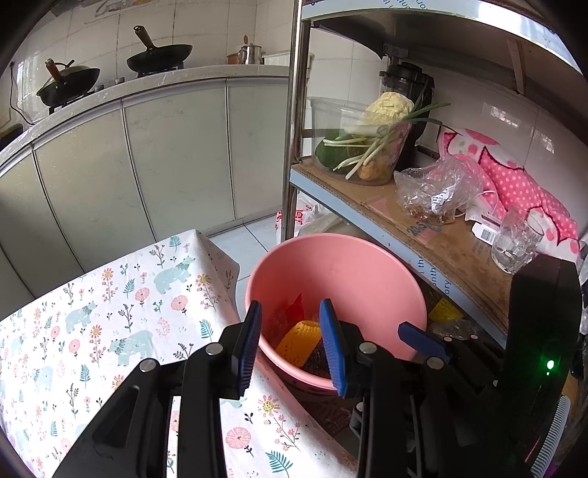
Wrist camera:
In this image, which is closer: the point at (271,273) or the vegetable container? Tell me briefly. The point at (271,273).
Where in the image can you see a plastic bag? (437,191)
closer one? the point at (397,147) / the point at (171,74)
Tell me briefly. The point at (397,147), I think.
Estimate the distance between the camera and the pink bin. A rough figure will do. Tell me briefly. About 362 mm from the camera.
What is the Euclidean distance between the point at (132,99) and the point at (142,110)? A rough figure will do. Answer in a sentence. It's about 62 mm.
